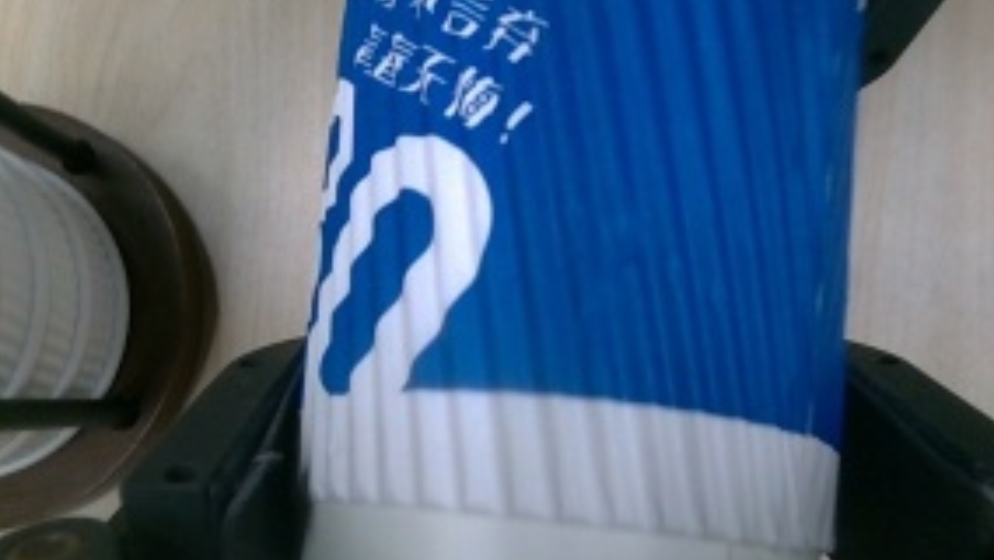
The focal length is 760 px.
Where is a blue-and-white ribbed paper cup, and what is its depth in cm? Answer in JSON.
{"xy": [572, 418], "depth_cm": 6.2}
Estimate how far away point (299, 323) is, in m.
0.193
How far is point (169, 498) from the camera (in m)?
0.065
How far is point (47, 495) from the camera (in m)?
0.180
